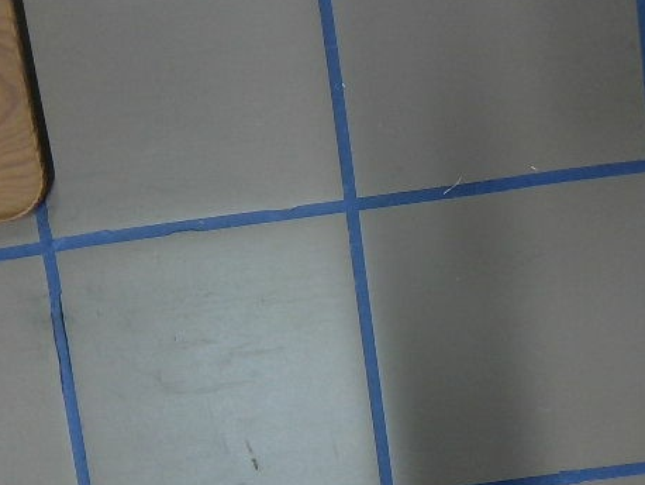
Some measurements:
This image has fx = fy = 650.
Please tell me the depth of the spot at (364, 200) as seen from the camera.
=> 51 cm.
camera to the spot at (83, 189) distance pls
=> 53 cm.
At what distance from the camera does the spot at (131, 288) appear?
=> 53 cm.
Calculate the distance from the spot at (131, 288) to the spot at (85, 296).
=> 4 cm.
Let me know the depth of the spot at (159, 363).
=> 52 cm.
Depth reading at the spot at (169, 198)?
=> 52 cm.
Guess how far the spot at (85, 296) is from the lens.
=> 53 cm.
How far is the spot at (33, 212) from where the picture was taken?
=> 53 cm.
